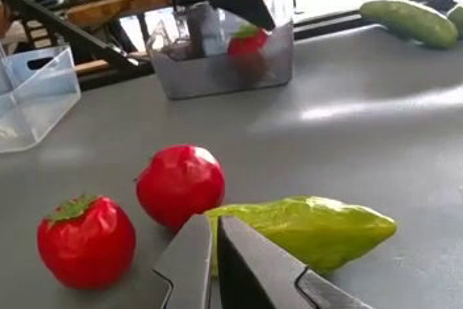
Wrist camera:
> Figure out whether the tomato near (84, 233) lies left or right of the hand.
Left.
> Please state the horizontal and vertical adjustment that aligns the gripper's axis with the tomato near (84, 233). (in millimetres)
78 mm left; 87 mm down.
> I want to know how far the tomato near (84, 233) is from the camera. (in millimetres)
Around 289 mm.
